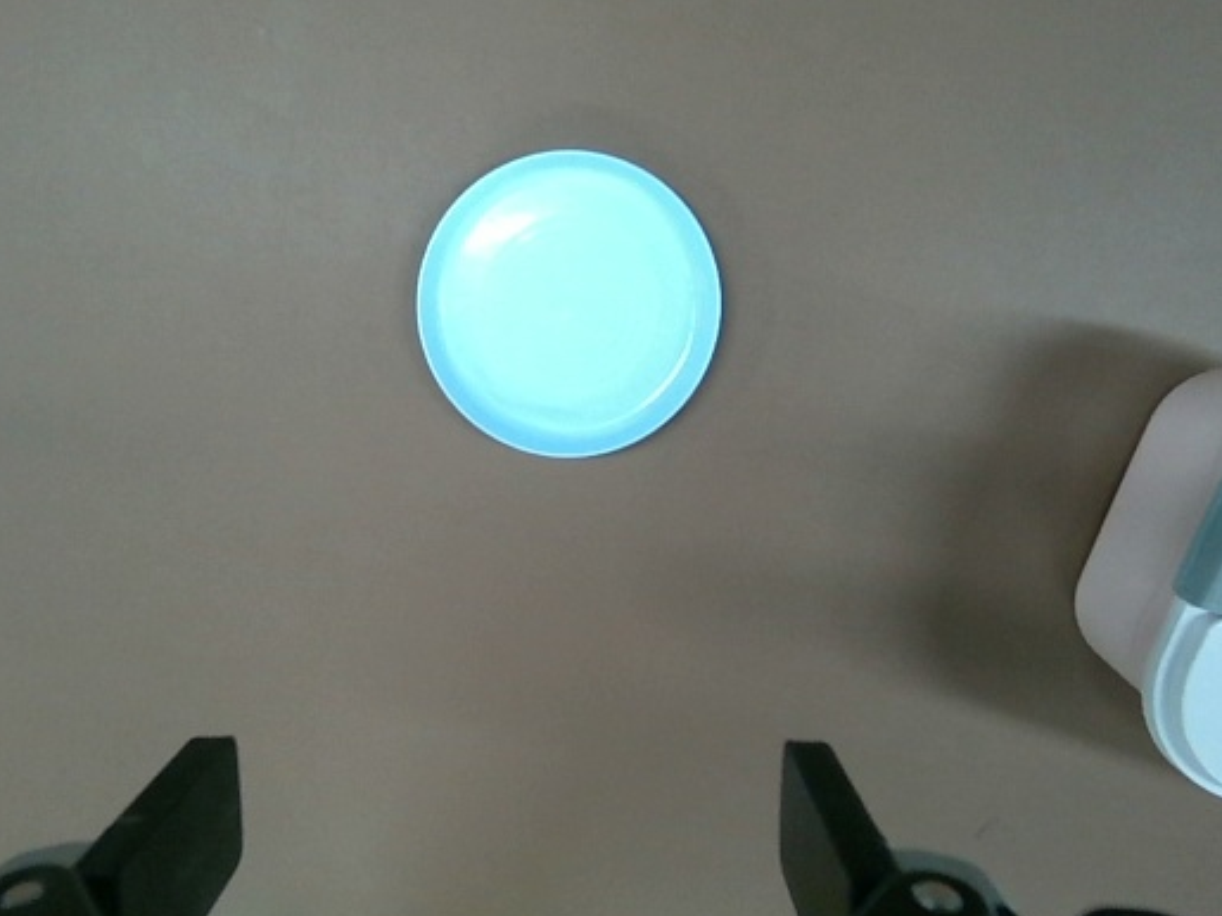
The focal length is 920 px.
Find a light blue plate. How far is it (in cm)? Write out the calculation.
Pixel: (568, 281)
Edges: (569, 150), (569, 456)
Size in pixels = 456 − 150 = 306 px
Real size ≈ 18.7 cm
Distance = focal length × real size / size in pixels = 920 × 18.7 / 306 = 56.2 cm
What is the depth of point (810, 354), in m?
0.576
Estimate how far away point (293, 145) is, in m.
0.573
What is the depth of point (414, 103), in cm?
56.5
